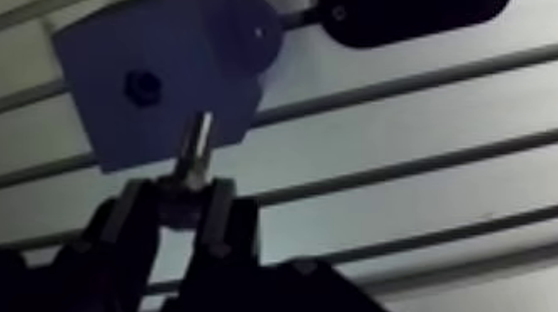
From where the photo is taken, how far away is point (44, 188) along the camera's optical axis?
0.407 meters

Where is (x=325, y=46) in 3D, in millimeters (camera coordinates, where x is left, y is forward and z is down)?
(-25, 346, -60)

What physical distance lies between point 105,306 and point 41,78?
0.921 feet

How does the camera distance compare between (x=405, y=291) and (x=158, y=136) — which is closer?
(x=158, y=136)

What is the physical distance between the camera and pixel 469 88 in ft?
1.131

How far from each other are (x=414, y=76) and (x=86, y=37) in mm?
178

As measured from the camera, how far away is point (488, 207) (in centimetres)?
37.2

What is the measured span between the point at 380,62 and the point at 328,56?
0.029 metres

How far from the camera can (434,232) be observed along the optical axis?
0.394 metres

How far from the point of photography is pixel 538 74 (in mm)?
336

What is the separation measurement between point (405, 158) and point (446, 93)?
1.77 inches

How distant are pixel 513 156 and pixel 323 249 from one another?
0.129 meters

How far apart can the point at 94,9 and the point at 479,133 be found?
23.1 centimetres

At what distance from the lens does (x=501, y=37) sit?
331 mm

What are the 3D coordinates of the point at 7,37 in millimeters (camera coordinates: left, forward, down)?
(167, 367, -72)

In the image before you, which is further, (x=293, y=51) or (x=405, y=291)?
(x=405, y=291)

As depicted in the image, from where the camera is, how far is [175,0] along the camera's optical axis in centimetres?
27.4

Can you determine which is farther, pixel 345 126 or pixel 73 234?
pixel 73 234

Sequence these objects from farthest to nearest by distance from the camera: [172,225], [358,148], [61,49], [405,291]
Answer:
[405,291] → [358,148] → [61,49] → [172,225]

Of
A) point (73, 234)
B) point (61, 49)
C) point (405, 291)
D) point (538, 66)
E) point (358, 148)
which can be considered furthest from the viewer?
point (73, 234)

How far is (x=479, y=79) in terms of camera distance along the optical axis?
34.2cm

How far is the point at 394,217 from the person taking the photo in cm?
38.3

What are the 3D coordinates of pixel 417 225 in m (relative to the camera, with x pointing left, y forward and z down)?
(-0.084, 0.383, 0.042)
